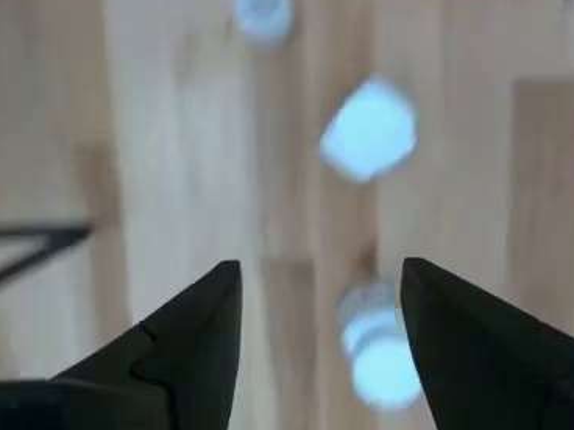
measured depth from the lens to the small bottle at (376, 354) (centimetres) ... 27.5
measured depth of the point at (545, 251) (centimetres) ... 34.5
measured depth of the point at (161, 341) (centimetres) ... 6.9
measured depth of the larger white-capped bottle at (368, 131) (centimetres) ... 25.1
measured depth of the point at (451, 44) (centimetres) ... 32.1
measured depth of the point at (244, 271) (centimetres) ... 35.5
